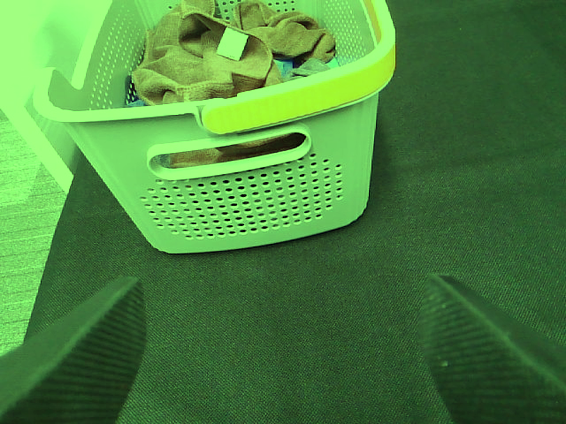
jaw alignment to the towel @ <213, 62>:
Left by 6.9 cm, up by 3.6 cm
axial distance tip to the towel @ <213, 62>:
39.9 cm
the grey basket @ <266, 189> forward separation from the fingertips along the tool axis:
23.8 cm
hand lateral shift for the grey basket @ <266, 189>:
Left by 0.9 cm
